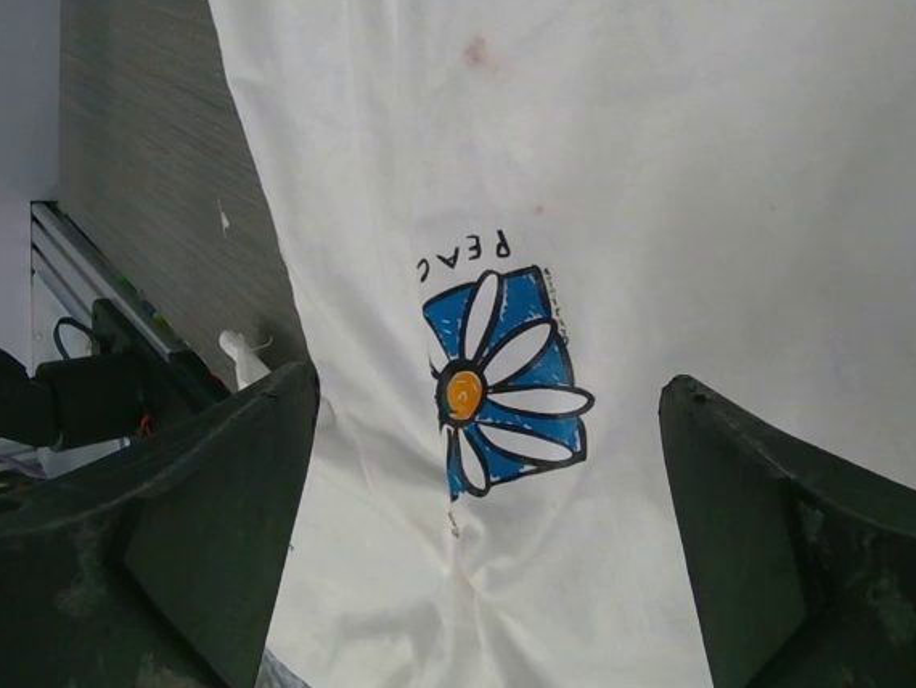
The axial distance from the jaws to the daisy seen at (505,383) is 1.9 inches.
